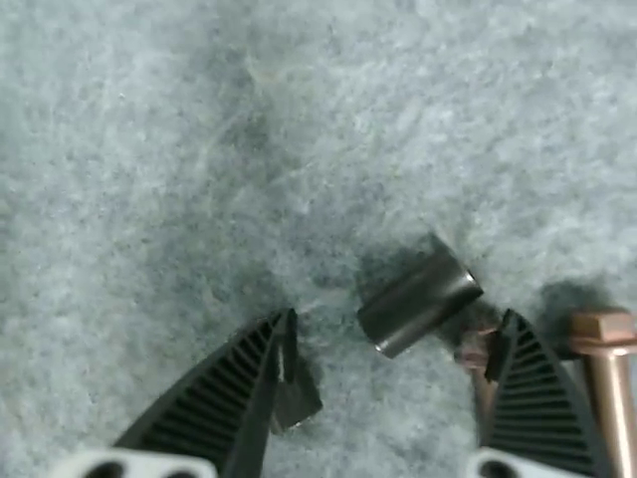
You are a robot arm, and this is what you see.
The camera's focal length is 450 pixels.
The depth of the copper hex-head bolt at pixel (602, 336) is 11.1 cm.
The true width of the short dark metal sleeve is 1.7 cm.
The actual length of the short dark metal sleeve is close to 3.3 cm.
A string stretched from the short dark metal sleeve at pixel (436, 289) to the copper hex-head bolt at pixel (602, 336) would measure 4.1 cm.
